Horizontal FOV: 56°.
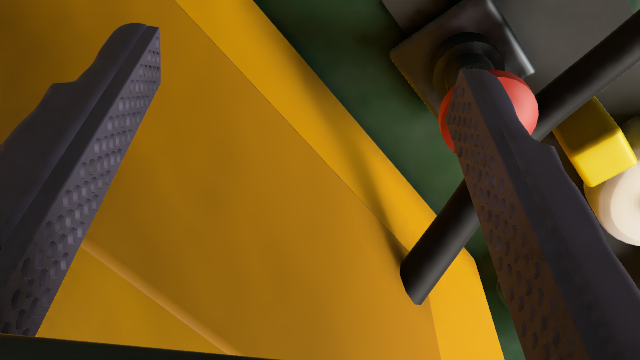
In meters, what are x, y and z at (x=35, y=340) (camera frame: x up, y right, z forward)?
(-0.017, -0.029, 0.062)

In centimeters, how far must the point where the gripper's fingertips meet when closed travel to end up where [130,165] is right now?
6.1

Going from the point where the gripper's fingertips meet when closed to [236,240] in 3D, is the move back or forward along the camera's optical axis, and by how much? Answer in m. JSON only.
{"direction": "forward", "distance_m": 0.040}

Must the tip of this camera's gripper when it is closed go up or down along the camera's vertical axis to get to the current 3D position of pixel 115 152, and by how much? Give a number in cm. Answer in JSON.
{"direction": "down", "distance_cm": 2.3}

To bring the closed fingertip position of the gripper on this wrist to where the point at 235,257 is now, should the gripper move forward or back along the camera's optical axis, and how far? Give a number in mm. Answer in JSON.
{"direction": "forward", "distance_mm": 34}

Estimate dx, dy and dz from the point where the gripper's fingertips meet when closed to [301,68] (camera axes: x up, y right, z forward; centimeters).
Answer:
(4.0, -0.8, 20.5)

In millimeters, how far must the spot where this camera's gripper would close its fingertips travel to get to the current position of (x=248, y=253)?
72

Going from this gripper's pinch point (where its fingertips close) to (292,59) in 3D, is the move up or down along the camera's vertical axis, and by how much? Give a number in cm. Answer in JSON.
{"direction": "up", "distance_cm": 4.5}

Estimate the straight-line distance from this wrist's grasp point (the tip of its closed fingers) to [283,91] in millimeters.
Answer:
159

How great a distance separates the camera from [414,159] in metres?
0.442

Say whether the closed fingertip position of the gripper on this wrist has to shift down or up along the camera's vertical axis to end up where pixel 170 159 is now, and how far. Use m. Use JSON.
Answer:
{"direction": "down", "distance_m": 0.022}

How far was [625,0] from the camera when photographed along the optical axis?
1.208 feet

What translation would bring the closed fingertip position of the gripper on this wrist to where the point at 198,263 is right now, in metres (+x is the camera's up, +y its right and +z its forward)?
(-0.054, -0.034, 0.016)

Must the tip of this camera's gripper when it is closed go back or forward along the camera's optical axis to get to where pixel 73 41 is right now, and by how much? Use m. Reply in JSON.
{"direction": "forward", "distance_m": 0.022}

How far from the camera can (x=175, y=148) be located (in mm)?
204

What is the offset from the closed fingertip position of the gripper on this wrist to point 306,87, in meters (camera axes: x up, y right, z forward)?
(0.027, -0.005, 0.193)

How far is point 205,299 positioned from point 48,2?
10.5cm

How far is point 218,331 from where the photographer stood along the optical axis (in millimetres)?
173

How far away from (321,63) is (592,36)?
174mm

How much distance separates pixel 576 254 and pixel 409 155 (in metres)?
0.341
